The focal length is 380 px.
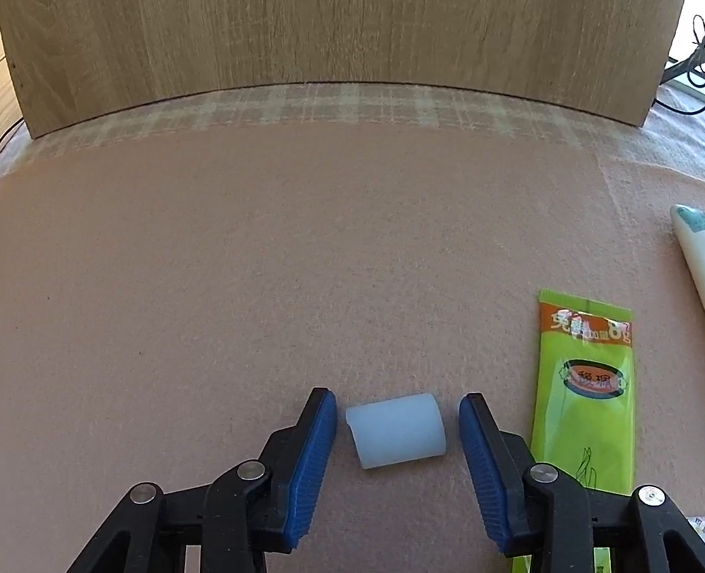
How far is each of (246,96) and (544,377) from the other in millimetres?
243

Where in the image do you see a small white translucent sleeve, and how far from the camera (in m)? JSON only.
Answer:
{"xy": [396, 431], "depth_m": 0.111}

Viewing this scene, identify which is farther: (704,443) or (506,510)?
(704,443)

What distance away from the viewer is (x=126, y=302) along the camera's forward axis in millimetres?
153

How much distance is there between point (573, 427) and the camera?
0.349ft

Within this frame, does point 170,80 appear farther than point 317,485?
Yes

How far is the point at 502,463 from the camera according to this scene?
7.6 centimetres

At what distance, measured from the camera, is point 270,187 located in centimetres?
18.1

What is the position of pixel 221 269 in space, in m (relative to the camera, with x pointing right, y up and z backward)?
(-0.058, 0.008, -0.158)

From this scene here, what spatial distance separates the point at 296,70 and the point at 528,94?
0.527ft

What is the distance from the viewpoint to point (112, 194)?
0.623 feet

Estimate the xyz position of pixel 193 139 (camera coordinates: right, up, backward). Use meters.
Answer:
(-0.102, 0.092, -0.208)

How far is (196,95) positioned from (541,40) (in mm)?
243

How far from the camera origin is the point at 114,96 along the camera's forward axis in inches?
8.97

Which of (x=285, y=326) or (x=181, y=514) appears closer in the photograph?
(x=181, y=514)

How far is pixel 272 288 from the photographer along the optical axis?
0.499 feet

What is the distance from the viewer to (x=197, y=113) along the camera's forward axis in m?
0.223

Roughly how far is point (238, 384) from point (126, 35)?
0.259m

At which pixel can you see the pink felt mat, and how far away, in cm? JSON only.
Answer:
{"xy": [213, 282], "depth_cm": 15.5}

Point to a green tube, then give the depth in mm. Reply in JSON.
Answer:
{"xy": [587, 404], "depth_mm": 110}
